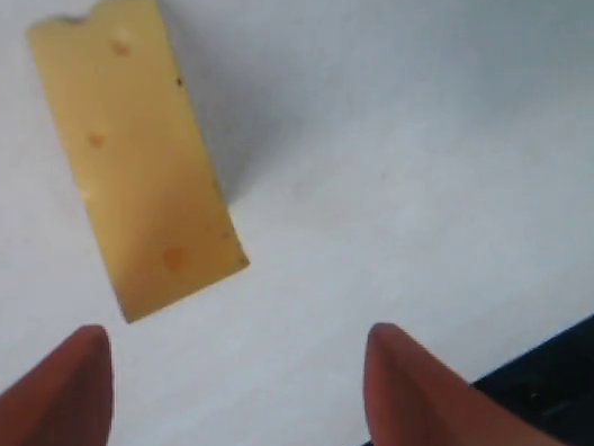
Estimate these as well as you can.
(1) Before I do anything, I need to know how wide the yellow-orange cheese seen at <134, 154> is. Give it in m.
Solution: 0.030
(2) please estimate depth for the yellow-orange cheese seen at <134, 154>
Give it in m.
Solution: 0.125
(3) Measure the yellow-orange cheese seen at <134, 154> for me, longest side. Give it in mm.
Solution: 69
